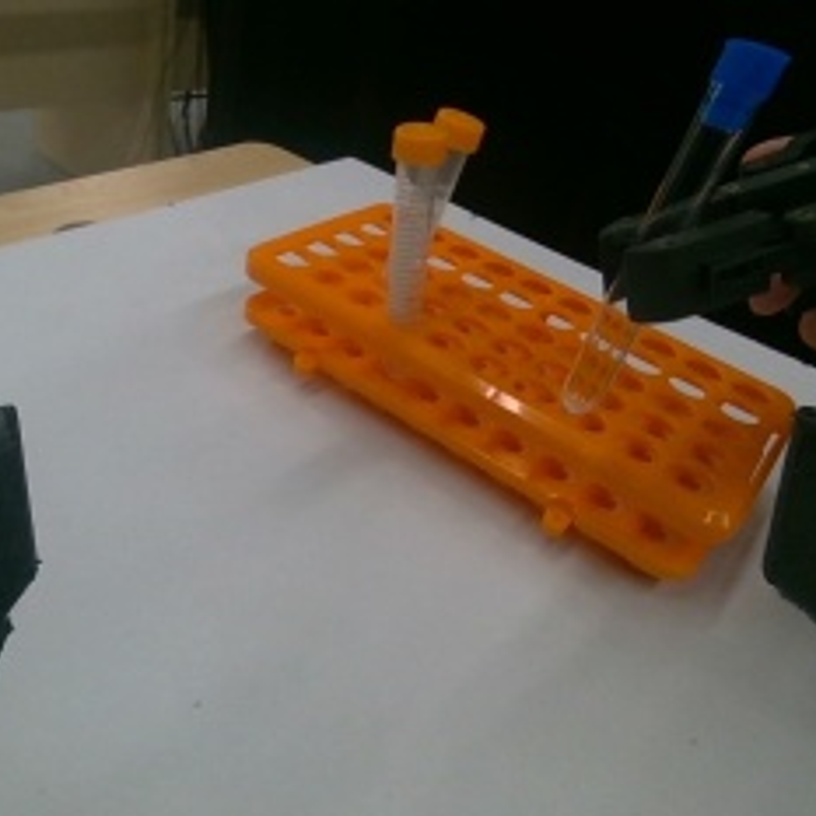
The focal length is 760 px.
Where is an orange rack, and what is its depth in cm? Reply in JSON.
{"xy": [642, 471], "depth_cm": 28.2}
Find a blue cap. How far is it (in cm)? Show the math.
Location: (747, 68)
Edges: (712, 71), (765, 98)
Size in pixels = sqrt((765 - 712)**2 + (98 - 71)**2) = 59 px
Physical size ~ 1.5 cm
Distance = focal length * physical size / size in pixels = 760 * 1.5 / 59 = 19.3 cm
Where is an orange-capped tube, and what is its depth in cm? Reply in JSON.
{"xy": [418, 141], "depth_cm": 29.0}
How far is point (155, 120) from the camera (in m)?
1.826
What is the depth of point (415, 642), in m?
0.266
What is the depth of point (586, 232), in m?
1.138
